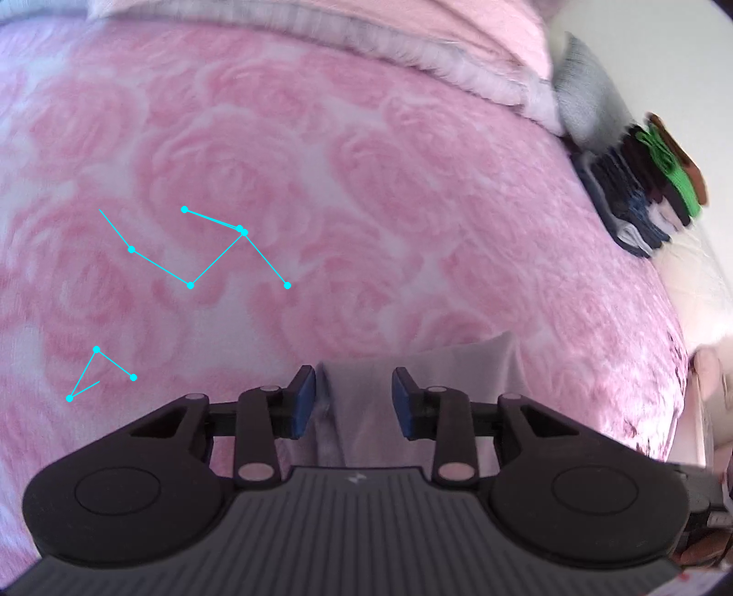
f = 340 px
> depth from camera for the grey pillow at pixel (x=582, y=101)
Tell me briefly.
Somewhere near 704 mm.
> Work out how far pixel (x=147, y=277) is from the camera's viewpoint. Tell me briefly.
170 mm.
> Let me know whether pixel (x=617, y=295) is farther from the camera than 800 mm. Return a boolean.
False
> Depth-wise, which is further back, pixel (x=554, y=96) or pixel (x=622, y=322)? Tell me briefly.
My answer is pixel (x=554, y=96).
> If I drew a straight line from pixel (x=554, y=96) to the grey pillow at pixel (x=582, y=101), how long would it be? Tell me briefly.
I get 140 mm.
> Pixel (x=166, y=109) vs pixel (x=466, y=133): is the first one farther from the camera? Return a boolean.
False
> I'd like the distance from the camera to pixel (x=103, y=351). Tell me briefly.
Roughly 139 mm from the viewpoint.
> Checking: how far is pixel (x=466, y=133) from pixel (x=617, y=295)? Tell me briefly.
Best guess: 402 mm.
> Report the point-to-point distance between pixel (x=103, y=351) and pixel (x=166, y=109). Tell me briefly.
Around 212 mm, point to point.
